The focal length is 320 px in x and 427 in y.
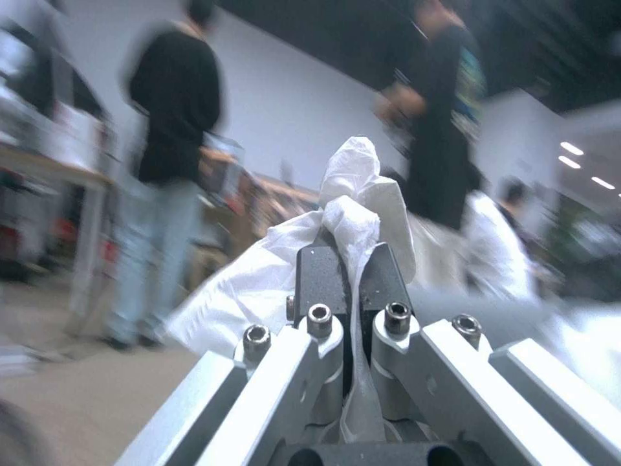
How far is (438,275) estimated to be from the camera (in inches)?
48.21

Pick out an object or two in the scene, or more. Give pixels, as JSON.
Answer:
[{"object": "white paper scrap", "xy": [352, 214]}]
